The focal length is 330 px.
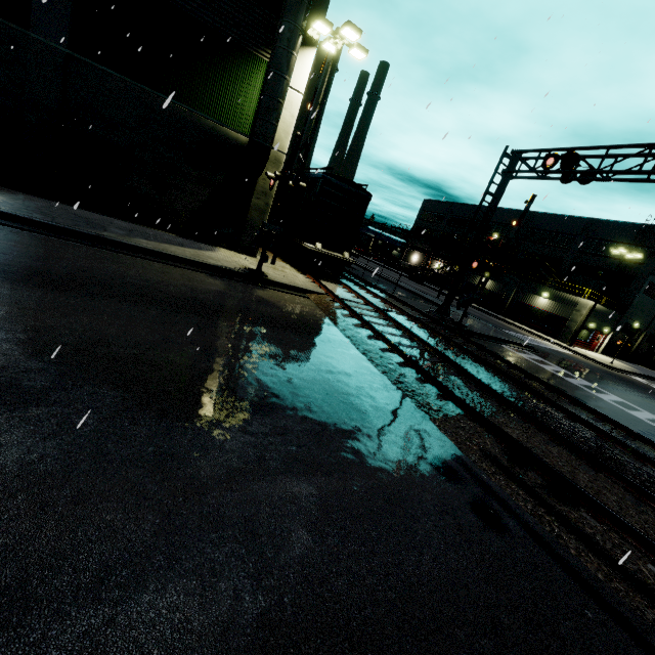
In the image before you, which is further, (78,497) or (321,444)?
(321,444)

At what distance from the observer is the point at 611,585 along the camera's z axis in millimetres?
3953

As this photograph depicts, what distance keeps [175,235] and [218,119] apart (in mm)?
5152

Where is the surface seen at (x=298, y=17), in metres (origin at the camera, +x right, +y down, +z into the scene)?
(-1.08, -11.41, 12.07)

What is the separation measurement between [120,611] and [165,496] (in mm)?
941

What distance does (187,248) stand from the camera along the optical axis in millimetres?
12820

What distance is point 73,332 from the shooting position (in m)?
5.10

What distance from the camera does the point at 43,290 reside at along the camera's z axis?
6043 millimetres

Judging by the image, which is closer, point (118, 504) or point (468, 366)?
point (118, 504)

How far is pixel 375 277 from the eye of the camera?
34688 millimetres

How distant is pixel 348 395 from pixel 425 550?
10.1ft

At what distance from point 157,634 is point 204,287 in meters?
8.58

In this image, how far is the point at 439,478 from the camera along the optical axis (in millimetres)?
4844

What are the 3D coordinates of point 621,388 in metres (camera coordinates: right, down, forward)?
(18.08, 3.74, 20.12)

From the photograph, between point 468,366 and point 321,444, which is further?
point 468,366

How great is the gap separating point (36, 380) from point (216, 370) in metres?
2.27

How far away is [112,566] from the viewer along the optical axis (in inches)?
95.0

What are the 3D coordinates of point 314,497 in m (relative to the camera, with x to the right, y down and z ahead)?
(-0.14, 1.91, 3.68)

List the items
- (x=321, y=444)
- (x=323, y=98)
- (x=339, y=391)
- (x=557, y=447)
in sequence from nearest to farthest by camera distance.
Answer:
(x=321, y=444) < (x=339, y=391) < (x=557, y=447) < (x=323, y=98)

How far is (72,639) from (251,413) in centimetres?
284

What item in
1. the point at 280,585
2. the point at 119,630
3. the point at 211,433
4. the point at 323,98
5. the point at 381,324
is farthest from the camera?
the point at 323,98

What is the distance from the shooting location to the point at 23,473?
282cm

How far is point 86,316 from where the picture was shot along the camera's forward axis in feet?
18.6
